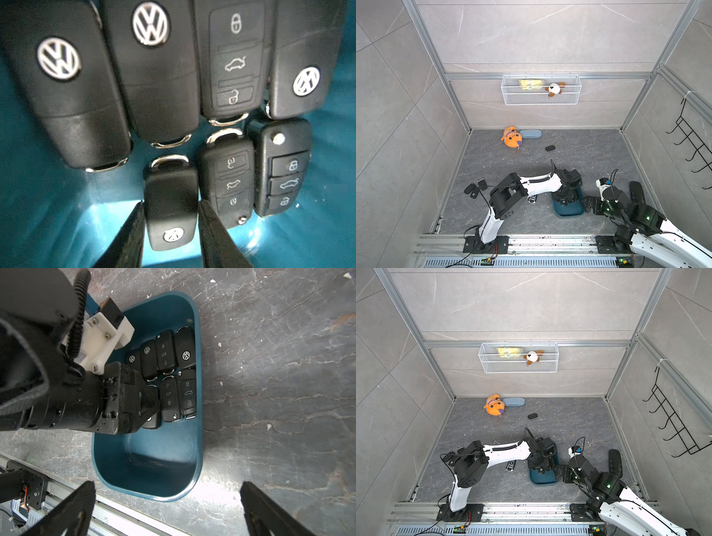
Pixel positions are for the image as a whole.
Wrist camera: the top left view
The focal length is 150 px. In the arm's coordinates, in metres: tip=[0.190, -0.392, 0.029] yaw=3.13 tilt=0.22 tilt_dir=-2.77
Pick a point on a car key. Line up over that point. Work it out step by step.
Car key: pixel (170, 214)
Where the gripper would land: (172, 211)
Offset right in the image ≈ -0.002 m
Offset up in the image ≈ 0.006 m
Image right, in the arm's axes = (cos(yaw), sin(yaw)) = (cos(3.13), sin(3.13)) = (-1.000, 0.012)
Image up, in the arm's axes = (-sin(yaw), cos(yaw)) = (-0.012, -1.000)
Move = offset right * image right + offset up * image up = -0.002 * (-1.000, 0.012) + 0.006 * (-0.012, -1.000) = (0.002, -0.006) m
Target = tip + move = (0.190, -0.392) + (0.002, -0.006) = (0.192, -0.398) m
Length of the move = sqrt(0.002^2 + (-0.006)^2) = 0.006 m
Lined up already (within 0.02 m)? 0.006 < 0.02, so yes
